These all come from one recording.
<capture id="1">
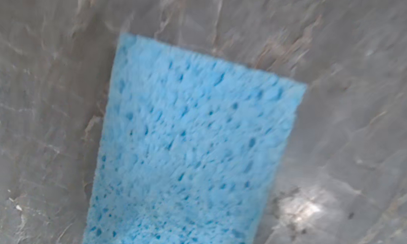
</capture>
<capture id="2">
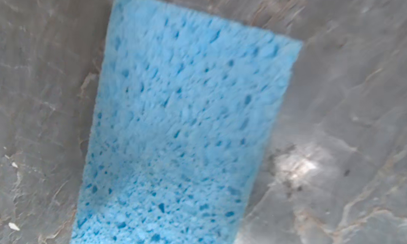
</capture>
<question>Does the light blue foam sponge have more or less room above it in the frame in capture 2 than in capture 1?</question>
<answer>Less</answer>
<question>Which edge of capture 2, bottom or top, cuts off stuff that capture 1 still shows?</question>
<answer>Top</answer>
